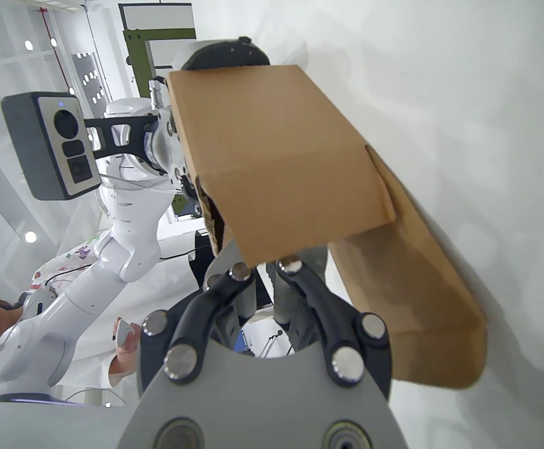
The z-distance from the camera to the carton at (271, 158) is 4 inches.
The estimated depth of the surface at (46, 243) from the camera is 181 inches.
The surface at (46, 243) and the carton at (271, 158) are 265 inches apart.
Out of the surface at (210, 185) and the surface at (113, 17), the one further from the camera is the surface at (113, 17).
